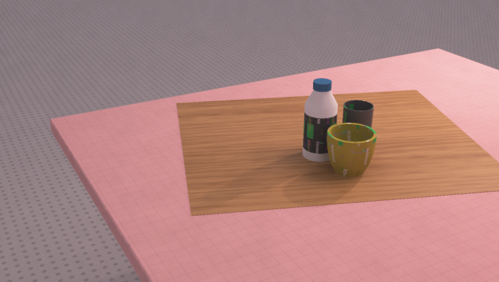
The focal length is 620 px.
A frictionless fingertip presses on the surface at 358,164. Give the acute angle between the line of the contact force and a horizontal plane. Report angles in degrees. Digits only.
14
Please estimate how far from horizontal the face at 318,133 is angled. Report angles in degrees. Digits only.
90
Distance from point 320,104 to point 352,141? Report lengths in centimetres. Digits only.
8.7
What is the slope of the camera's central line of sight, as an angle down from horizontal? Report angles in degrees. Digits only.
25
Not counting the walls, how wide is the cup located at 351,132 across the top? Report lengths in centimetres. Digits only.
6.8
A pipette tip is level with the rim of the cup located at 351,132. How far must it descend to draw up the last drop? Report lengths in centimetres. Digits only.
6.2
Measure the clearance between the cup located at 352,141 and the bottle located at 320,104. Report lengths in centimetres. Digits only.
0.5
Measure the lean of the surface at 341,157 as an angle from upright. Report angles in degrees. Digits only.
9
